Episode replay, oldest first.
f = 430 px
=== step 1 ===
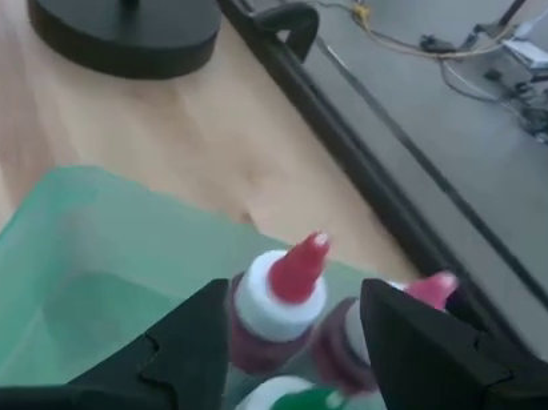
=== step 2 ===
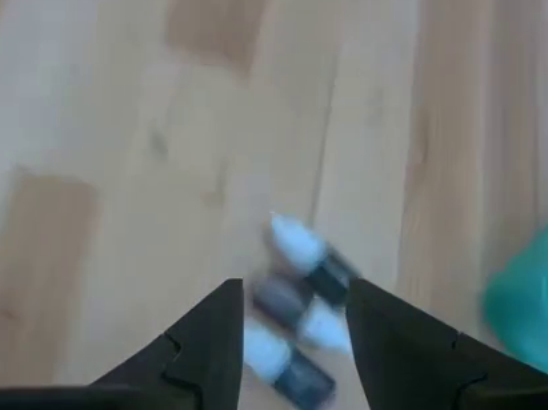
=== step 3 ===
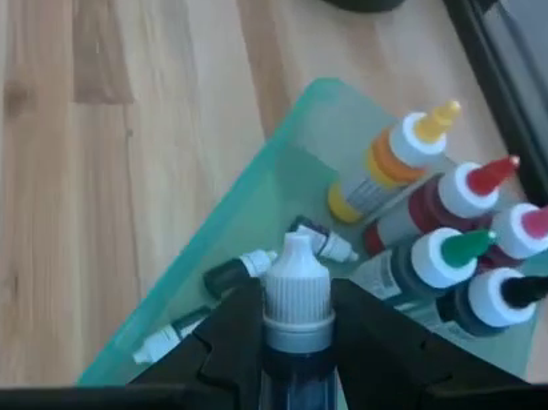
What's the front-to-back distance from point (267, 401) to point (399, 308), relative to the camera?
152mm more distance.
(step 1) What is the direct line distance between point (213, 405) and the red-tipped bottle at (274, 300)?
approx 53mm
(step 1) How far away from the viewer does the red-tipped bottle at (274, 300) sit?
Around 135mm.
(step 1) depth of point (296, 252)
That's 127mm.
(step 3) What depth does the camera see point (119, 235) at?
Looks like 264mm.
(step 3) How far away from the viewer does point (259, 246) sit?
Around 287mm.
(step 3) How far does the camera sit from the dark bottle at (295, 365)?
It's about 91mm away.
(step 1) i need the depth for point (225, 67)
Roughly 376mm from the viewpoint.
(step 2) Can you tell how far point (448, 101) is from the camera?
Maybe 248mm.
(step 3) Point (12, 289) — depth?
It's roughly 233mm from the lens.
